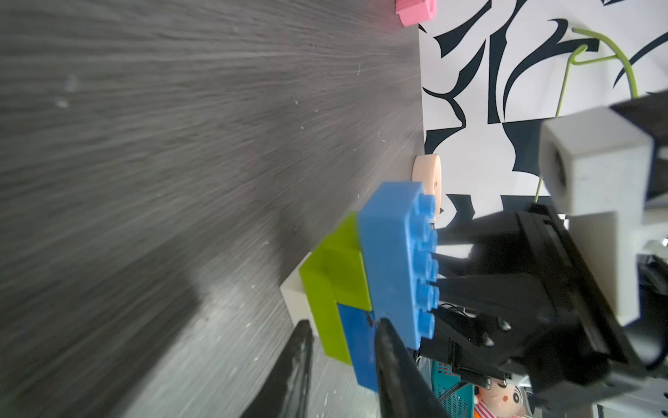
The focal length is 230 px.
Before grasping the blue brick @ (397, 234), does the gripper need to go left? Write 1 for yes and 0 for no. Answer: 0
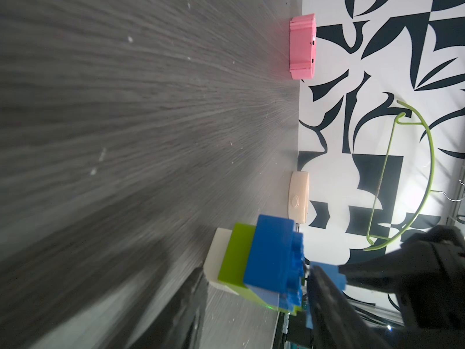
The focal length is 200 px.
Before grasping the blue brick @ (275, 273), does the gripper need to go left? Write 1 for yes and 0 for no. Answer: 0
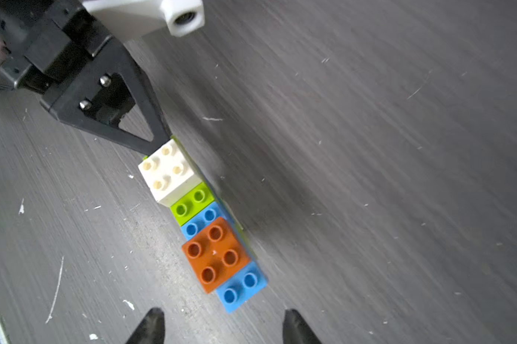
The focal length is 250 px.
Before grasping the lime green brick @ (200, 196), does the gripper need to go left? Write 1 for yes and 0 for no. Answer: 1
